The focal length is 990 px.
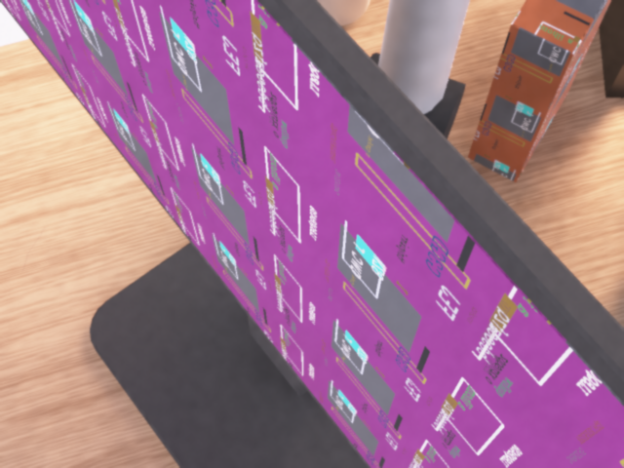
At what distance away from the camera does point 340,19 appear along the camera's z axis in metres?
0.781

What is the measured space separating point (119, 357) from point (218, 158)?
327 mm

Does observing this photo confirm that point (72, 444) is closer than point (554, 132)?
Yes

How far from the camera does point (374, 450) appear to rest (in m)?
0.488

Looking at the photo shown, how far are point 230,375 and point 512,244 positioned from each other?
0.481 m

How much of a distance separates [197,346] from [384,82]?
0.478m

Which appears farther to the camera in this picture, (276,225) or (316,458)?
(316,458)

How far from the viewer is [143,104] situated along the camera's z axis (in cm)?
44.8

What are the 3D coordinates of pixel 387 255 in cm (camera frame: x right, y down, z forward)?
(2.1, 0.6, 28.0)

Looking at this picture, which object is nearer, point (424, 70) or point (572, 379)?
point (572, 379)

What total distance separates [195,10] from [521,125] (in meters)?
0.417

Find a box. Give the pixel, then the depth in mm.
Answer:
(533, 80), 620 mm

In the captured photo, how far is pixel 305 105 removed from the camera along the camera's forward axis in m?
0.260

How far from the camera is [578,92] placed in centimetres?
76.9

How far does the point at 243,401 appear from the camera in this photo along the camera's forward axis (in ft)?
2.184

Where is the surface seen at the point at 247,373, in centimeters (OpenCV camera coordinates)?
(-4.4, 9.5, 67.3)

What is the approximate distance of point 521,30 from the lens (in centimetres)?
58.6

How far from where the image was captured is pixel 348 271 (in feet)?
1.067
